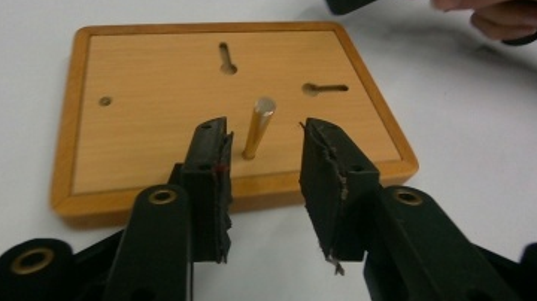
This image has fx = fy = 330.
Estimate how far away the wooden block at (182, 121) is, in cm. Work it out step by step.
True size ≈ 17.2 cm
Opposite edges: (61, 127), (390, 113)
Size in pixels = sqrt((390 - 61)^2 + (127 - 113)^2) = 329 px
Distance from the camera = focal length * true size / size in pixels = 330 * 17.2 / 329 = 17.3 cm
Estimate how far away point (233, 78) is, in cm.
18.3
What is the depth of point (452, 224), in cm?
6.3
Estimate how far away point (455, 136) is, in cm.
20.2
